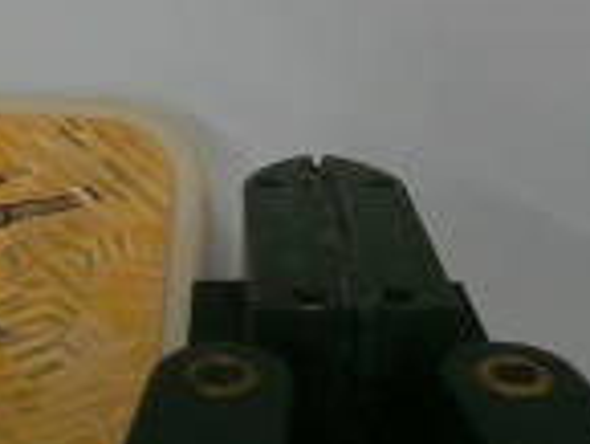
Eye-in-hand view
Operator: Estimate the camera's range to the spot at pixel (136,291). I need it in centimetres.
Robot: about 12.6 cm
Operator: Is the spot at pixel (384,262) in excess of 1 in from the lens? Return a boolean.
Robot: true
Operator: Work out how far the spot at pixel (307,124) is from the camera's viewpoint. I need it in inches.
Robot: about 5.6 in
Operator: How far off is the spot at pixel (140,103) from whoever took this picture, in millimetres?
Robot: about 141 mm
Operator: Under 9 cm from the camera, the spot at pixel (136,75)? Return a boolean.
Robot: false
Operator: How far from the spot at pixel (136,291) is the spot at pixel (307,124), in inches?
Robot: about 1.5 in
